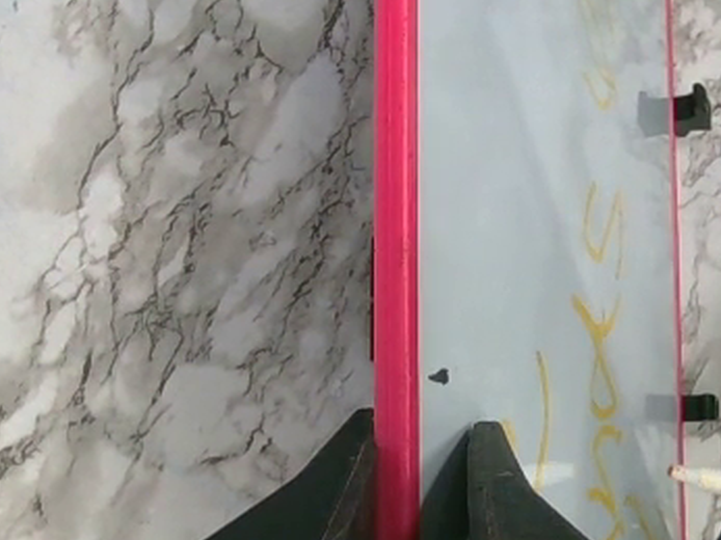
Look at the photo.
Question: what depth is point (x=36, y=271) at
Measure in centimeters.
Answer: 31.6 centimeters

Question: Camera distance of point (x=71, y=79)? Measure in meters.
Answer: 0.330 meters

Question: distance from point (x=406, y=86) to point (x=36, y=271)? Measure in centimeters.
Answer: 22.7 centimeters

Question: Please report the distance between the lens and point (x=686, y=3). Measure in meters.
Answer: 0.438 meters

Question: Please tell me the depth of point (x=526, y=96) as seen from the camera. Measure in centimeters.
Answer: 19.0 centimeters

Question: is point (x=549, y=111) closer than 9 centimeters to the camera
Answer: no

